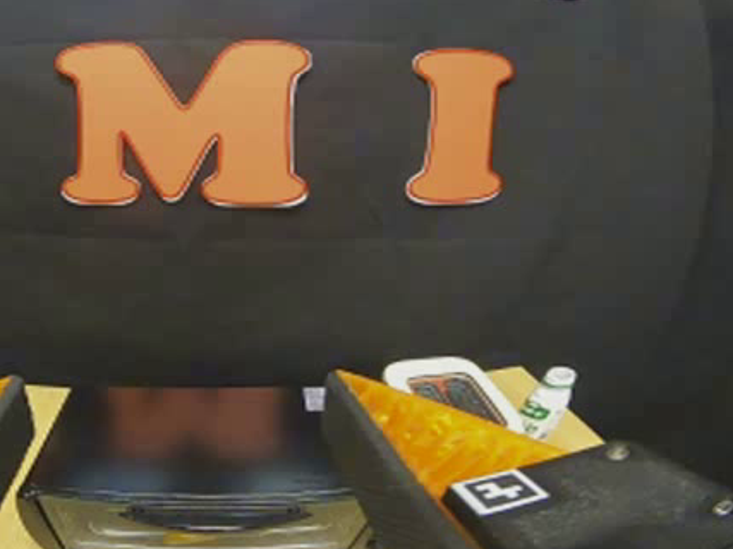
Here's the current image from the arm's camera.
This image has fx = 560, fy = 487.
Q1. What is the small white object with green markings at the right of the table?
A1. A bottle

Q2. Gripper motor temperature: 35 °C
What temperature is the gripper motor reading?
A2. The gripper motor is reading 35 °C.

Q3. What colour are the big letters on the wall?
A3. Orange

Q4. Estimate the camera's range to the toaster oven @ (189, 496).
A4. ~44.5 centimetres

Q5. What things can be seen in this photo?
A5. Two wall letters, a toaster oven, a white tray-like object, a small bottle, a table and gripper fingers

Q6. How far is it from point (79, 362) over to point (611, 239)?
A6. ~103.2 centimetres

